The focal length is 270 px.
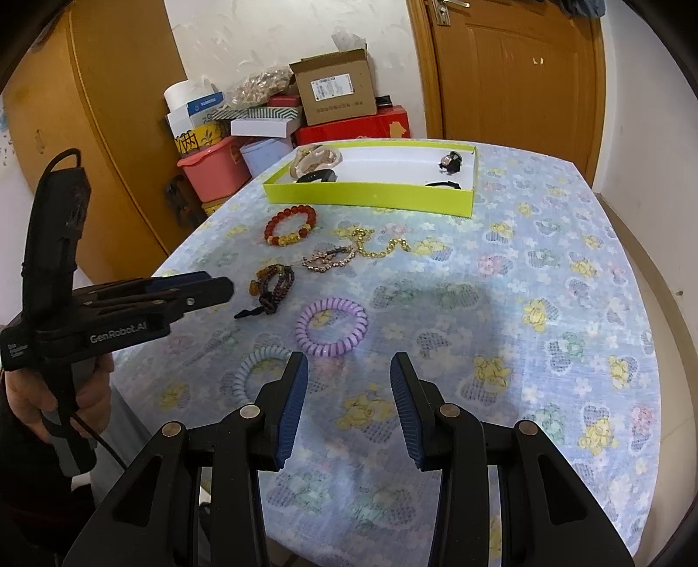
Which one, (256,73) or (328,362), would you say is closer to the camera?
(328,362)

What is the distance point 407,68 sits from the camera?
0.72 m

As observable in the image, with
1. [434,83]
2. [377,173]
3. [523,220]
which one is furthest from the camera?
[434,83]

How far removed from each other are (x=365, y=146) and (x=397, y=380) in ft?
1.31

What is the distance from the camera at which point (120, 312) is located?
0.10m

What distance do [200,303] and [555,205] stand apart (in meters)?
0.39

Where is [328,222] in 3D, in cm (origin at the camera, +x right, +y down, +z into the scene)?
(-2.2, -8.1, 30.1)

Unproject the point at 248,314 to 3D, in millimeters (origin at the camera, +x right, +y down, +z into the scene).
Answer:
(-87, 19, 224)

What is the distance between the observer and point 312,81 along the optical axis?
0.68 m

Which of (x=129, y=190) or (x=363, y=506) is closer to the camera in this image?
(x=363, y=506)

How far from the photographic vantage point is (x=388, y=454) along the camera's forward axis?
5.22 inches

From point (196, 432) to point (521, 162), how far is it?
1.637 ft

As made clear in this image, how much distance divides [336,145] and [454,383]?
0.41 meters

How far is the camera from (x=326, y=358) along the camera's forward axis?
184mm

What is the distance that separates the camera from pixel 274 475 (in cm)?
13.2

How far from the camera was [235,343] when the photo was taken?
20.8 cm

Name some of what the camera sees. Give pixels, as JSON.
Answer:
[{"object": "pale blue coil tie", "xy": [240, 384]}, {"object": "purple coil tie", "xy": [305, 327]}, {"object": "wooden door", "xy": [514, 70]}]

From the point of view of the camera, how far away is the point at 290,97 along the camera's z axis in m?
0.70
